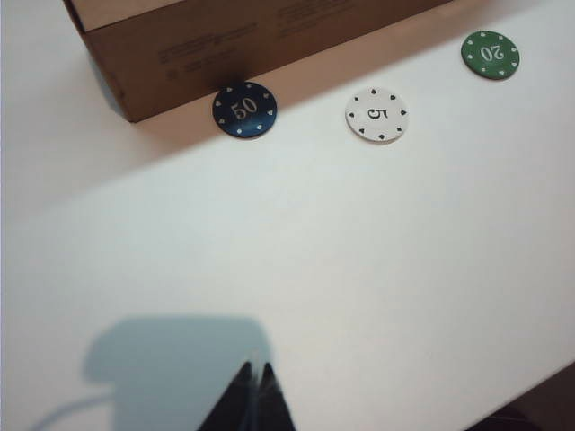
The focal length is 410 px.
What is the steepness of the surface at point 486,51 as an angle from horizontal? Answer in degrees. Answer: 0°
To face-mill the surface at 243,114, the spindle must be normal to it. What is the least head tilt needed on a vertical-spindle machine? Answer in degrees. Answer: 1°
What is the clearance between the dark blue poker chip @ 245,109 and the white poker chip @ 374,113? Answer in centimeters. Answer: 4.2 cm
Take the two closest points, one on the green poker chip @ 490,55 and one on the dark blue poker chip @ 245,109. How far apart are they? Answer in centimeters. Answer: 12.9 cm
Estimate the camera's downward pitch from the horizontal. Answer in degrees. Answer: 69°
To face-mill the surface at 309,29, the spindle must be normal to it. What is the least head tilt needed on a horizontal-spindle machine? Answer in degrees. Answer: 3°
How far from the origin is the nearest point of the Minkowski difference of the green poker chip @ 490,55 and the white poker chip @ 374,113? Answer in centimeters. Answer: 5.5 cm
